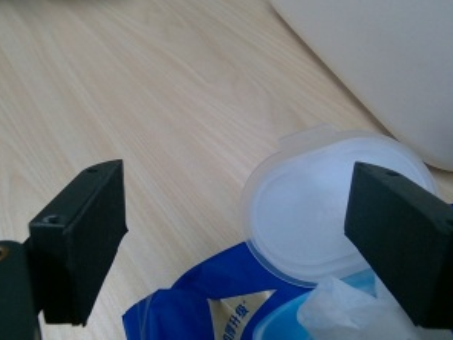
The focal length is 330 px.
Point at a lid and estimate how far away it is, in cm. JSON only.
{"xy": [297, 189], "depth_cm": 15.7}
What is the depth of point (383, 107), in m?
0.212
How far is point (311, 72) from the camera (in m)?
0.267
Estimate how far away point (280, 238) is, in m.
0.150
